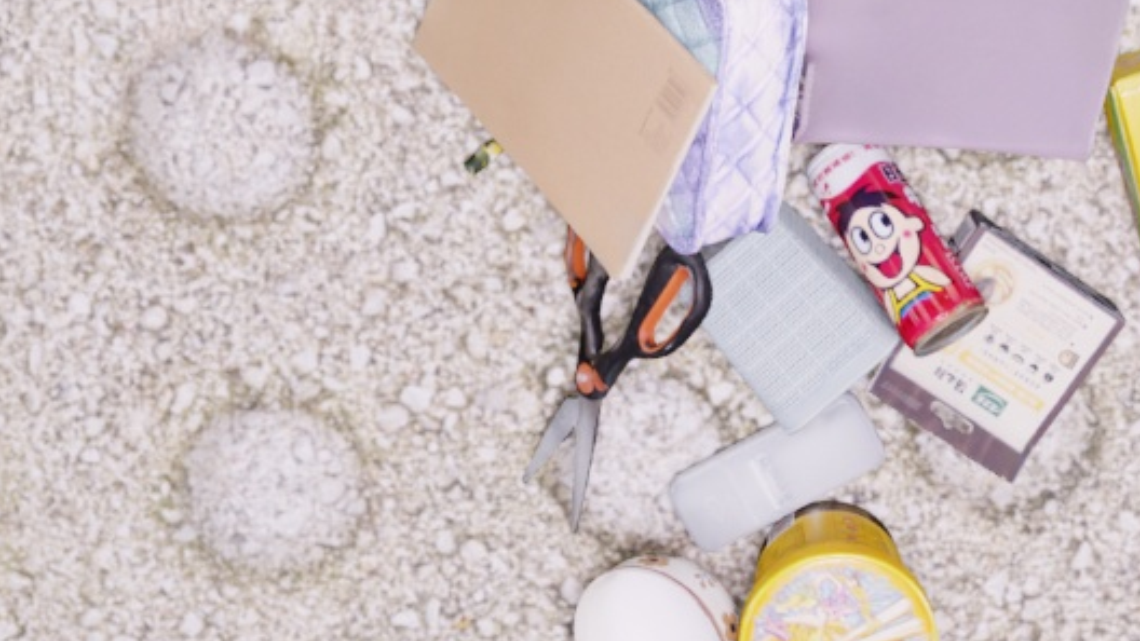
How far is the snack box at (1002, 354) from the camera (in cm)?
123.0
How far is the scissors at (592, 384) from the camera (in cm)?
119.7
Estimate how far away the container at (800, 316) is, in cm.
120.4
